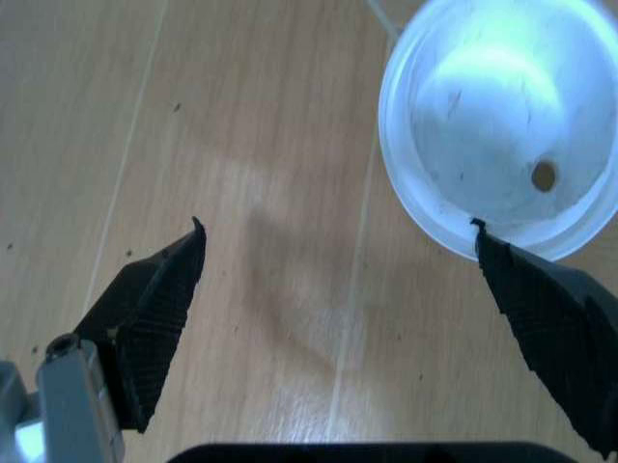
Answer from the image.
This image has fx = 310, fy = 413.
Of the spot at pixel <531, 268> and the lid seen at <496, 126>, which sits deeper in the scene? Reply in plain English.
Between the spot at pixel <531, 268> and the lid seen at <496, 126>, the one lying at greater depth is the lid seen at <496, 126>.
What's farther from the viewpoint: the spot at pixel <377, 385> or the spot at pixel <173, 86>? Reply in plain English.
Of the two, the spot at pixel <377, 385> and the spot at pixel <173, 86>, the farther is the spot at pixel <173, 86>.
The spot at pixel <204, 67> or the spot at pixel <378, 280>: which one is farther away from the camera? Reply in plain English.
Of the spot at pixel <204, 67> and the spot at pixel <378, 280>, the one with the larger depth is the spot at pixel <204, 67>.
